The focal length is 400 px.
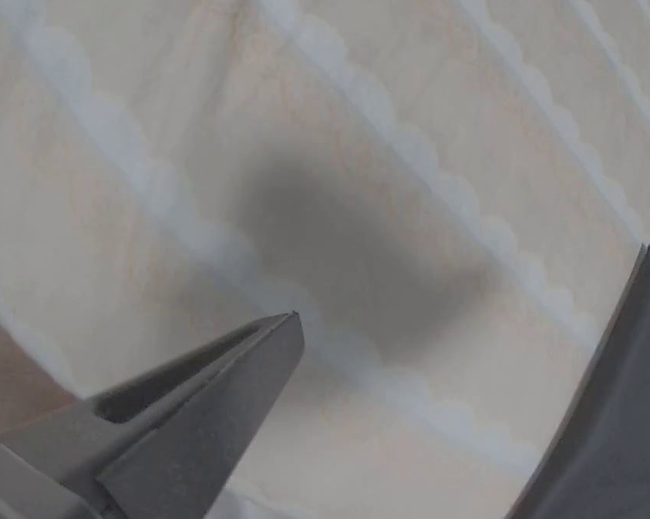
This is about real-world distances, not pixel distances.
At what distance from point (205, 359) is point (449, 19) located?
0.159m

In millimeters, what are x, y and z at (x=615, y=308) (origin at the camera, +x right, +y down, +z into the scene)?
(165, 40, 202)

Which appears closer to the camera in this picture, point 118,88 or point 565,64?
point 118,88

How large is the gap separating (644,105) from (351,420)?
25.5 cm

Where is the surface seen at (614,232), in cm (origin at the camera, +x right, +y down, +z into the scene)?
(16.5, -0.7, 19.5)

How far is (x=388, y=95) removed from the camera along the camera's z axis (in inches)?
5.87

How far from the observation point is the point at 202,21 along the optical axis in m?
0.128

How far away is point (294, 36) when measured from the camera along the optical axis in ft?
0.449

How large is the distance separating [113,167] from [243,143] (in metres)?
0.043

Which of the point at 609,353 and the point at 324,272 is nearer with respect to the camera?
the point at 324,272

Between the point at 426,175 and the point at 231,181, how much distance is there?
0.075 meters

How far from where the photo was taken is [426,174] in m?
0.158

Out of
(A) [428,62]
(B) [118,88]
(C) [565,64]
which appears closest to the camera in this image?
(B) [118,88]

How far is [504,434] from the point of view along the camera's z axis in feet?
0.604

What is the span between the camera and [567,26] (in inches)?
6.65

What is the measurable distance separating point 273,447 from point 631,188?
234 millimetres

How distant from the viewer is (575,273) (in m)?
0.189

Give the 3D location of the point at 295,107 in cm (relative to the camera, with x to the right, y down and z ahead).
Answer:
(-1.3, -5.3, 14.1)

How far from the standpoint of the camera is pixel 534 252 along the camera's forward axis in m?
0.179

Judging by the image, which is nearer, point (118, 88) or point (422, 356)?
point (118, 88)

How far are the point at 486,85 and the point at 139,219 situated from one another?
15.0cm

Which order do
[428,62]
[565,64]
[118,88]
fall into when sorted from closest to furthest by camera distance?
[118,88], [428,62], [565,64]

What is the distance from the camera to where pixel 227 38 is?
0.132 metres
